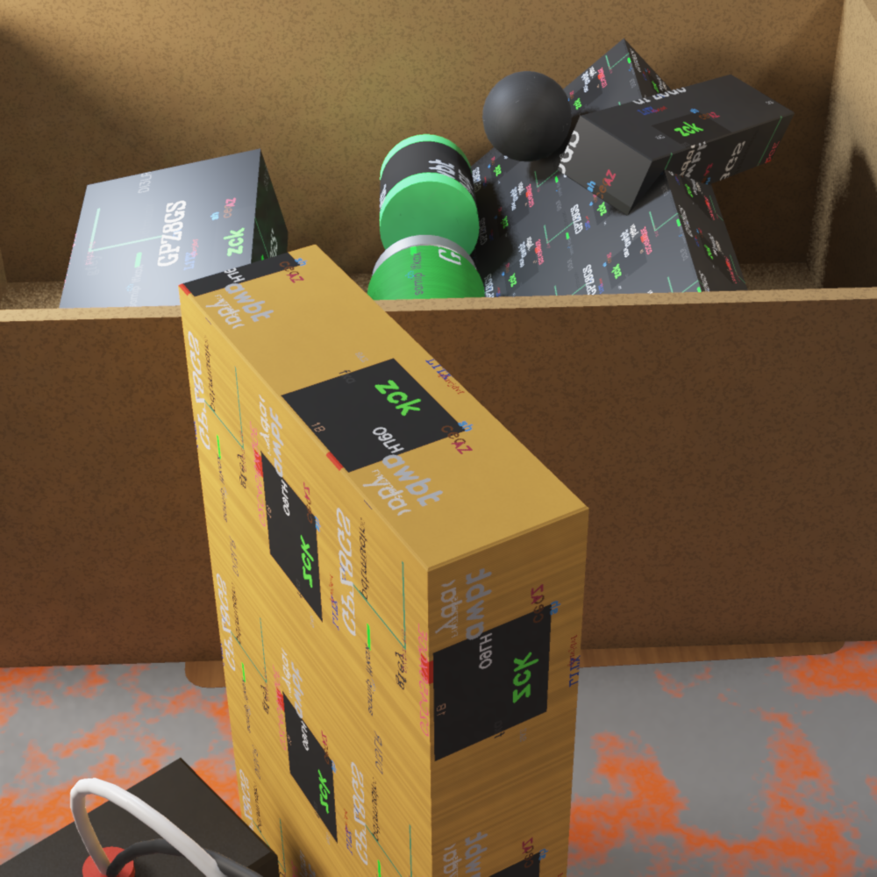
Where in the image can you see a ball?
[526,116]

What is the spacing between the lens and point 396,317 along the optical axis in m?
0.76

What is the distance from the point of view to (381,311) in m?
0.59

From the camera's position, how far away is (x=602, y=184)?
930 millimetres

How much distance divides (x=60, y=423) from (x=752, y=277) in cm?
58.2

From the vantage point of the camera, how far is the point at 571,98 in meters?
1.07

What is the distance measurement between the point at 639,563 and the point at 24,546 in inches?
12.41

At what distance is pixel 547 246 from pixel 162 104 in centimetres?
31.0

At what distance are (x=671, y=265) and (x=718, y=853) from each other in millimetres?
297

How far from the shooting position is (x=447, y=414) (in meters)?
0.54

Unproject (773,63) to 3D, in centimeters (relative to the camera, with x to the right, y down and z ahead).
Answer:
(22.6, -25.2, 111.6)

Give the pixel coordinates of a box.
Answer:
(381, 588)

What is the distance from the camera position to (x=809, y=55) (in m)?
1.11

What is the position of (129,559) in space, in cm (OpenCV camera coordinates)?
(-15.8, 6.2, 84.7)

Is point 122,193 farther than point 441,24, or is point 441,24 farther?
point 441,24

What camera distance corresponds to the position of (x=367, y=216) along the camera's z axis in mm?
1175

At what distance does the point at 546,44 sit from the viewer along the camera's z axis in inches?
43.38

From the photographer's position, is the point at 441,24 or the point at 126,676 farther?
the point at 441,24

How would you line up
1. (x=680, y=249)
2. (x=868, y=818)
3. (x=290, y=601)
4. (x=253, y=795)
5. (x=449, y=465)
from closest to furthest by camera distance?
(x=449, y=465)
(x=290, y=601)
(x=253, y=795)
(x=868, y=818)
(x=680, y=249)
